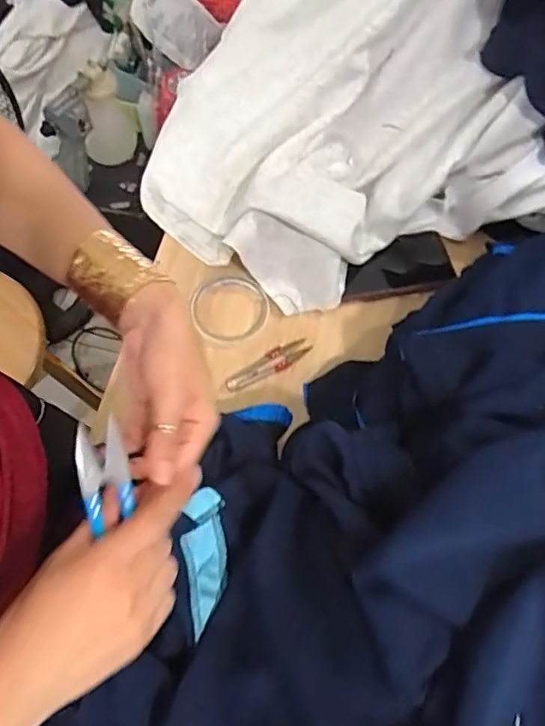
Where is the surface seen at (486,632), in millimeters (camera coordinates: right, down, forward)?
(122, 154, 328)

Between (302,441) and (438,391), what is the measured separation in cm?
11.7

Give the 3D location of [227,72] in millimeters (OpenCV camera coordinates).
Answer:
(-54, -348, 689)

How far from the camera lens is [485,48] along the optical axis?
23.49 inches

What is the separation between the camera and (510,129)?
604mm

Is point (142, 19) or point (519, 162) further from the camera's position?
point (142, 19)

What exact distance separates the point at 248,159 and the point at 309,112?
0.084 m

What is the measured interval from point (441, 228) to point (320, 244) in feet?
0.546

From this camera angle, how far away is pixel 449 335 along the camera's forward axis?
1.536 feet

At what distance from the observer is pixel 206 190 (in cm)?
67.2

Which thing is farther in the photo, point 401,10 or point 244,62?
point 244,62

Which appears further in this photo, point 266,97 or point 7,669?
point 266,97

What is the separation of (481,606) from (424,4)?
0.562m

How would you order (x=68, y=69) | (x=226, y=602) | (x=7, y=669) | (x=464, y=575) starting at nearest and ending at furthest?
(x=7, y=669)
(x=464, y=575)
(x=226, y=602)
(x=68, y=69)

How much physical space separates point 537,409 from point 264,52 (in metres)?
0.507

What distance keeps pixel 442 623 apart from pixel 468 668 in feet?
0.088

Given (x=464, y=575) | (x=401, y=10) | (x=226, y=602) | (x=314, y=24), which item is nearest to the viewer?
(x=464, y=575)

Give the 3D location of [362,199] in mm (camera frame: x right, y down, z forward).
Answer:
(100, -182, 638)

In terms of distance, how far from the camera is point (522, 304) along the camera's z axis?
1.513ft

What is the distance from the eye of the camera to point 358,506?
39.1 cm

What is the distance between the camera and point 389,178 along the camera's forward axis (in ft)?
2.105

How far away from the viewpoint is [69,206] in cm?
40.0

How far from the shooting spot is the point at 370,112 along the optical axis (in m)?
0.649
